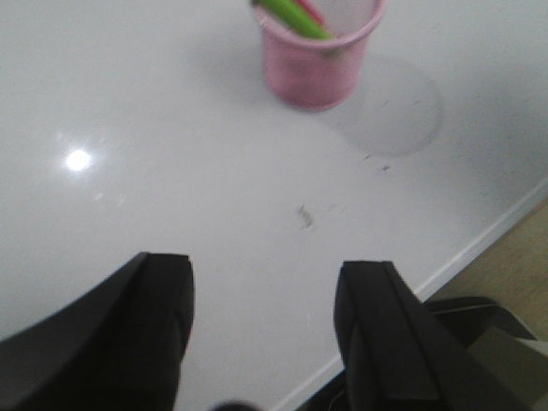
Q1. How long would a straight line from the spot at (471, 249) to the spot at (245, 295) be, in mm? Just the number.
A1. 168

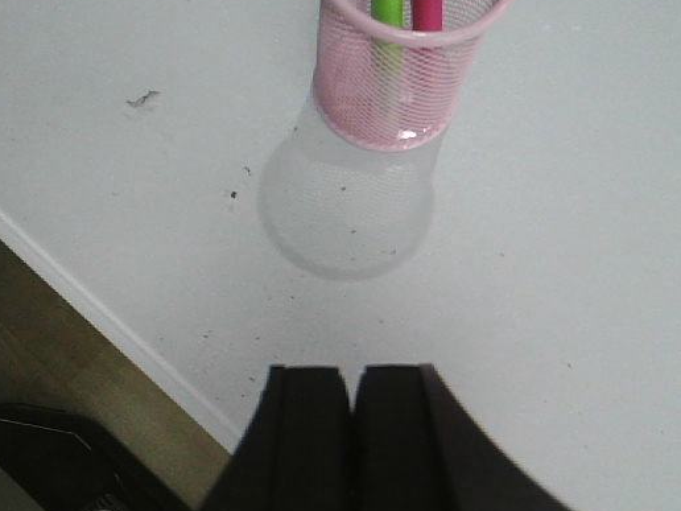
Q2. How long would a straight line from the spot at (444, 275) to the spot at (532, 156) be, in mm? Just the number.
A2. 88

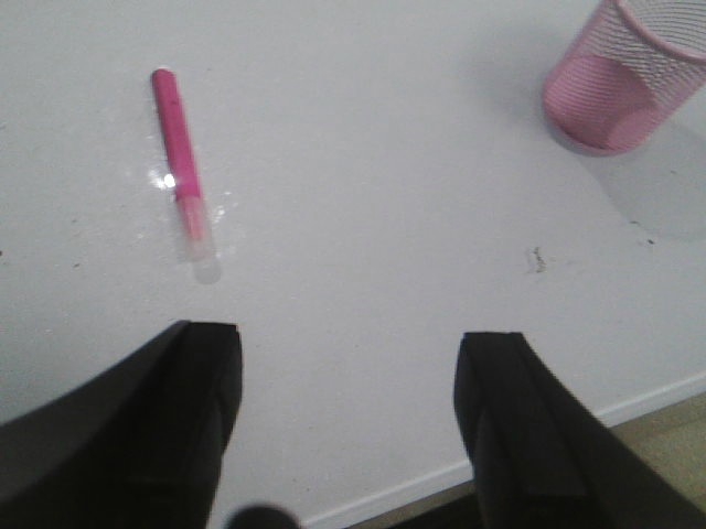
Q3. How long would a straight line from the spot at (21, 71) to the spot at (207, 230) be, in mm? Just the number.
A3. 170

